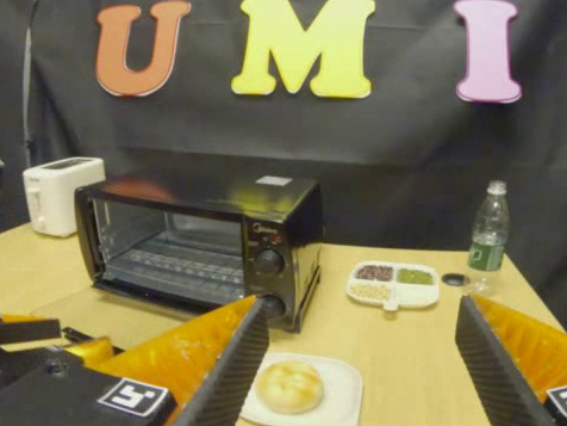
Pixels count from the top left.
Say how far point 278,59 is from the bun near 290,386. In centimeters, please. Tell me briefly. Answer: The actual distance between point 278,59 and the bun near 290,386 is close to 82.2 centimeters.
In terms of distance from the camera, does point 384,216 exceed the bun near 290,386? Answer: yes
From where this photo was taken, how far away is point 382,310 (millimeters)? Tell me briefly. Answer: Seen from the camera, point 382,310 lies at a depth of 579 millimeters.
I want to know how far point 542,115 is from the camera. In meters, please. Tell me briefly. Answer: Along the camera's viewing axis, point 542,115 is 0.747 meters out.
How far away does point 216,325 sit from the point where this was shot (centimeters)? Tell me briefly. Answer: From the lens, point 216,325 is about 13.9 centimeters away.
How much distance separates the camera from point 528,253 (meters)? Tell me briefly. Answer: In camera coordinates, point 528,253 has a depth of 0.849 meters.
